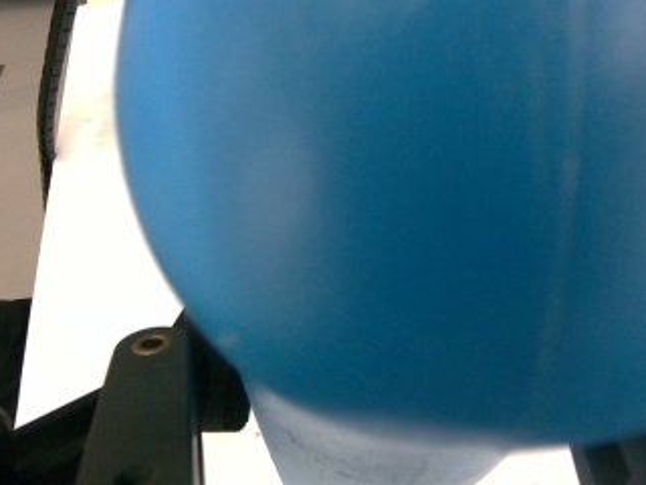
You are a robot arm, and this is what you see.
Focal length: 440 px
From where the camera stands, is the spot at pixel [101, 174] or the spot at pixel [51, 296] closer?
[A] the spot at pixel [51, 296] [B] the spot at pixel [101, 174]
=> A
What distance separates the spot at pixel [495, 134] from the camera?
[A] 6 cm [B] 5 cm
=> B
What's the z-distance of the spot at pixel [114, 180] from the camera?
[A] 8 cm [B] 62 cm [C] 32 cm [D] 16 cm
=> C
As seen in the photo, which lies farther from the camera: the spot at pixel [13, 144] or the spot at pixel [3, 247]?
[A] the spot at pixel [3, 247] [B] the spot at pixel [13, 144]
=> B
